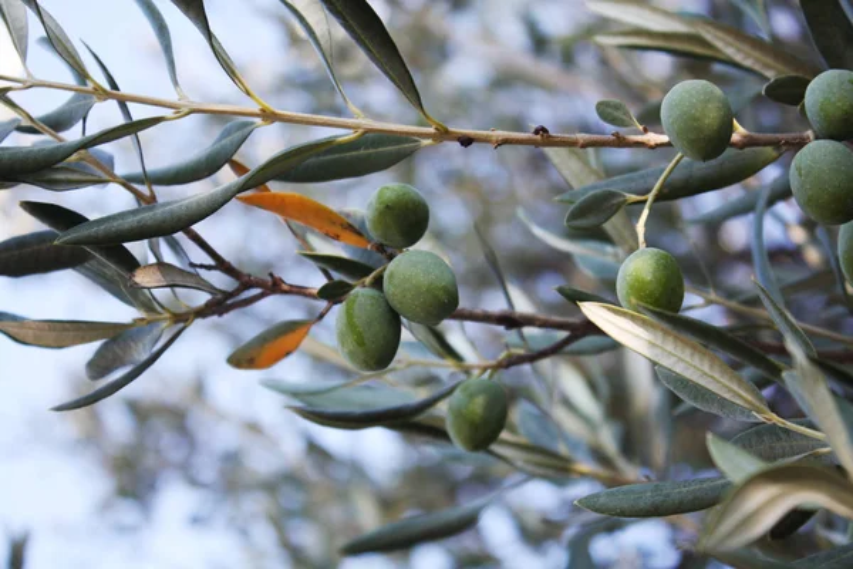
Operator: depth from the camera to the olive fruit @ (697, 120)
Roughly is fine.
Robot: roughly 30 centimetres
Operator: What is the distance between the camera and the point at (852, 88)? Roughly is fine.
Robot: roughly 30 centimetres
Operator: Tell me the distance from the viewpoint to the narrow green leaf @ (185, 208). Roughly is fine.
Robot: roughly 31 centimetres
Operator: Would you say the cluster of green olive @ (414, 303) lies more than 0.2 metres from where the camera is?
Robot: yes
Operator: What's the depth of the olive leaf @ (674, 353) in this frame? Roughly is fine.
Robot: roughly 29 centimetres
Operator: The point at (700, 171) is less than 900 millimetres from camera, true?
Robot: yes
